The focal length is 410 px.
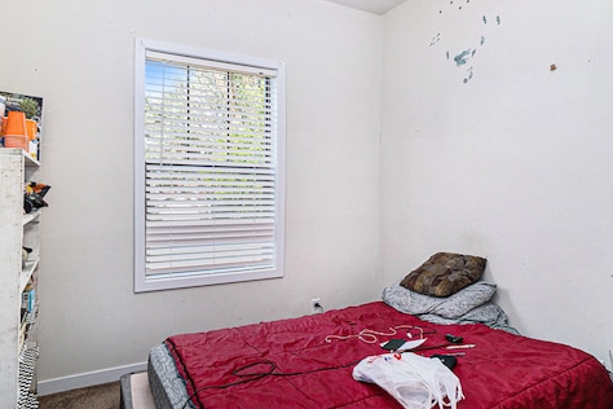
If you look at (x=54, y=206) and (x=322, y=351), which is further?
(x=54, y=206)

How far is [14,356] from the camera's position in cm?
157

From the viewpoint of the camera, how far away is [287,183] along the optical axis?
3.26m

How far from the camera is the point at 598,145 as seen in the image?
77.3 inches

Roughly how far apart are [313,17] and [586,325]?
287cm

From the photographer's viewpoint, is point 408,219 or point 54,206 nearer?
point 54,206

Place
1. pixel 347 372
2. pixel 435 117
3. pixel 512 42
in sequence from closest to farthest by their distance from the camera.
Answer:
pixel 347 372
pixel 512 42
pixel 435 117

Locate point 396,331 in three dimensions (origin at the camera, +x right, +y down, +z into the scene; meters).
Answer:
(0.51, 0.71, 2.29)

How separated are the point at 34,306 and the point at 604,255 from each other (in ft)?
9.77

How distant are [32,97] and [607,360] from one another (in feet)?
11.0

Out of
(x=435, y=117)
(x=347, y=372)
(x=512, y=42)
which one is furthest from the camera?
(x=435, y=117)

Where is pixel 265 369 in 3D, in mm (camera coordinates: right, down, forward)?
(-172, 722, 1870)

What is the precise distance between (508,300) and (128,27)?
3.00 metres

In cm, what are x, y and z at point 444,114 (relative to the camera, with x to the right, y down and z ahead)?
(102, -67, 291)

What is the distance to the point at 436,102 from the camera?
298 centimetres

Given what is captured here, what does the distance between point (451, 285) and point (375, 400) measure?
1.20 m

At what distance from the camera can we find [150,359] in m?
2.12

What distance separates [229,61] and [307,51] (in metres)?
0.66

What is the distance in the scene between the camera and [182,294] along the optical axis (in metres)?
2.98

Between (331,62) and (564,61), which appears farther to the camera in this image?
(331,62)

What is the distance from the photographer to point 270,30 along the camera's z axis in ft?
10.3

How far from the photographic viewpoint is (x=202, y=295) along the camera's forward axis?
9.97ft

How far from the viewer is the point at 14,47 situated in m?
2.49
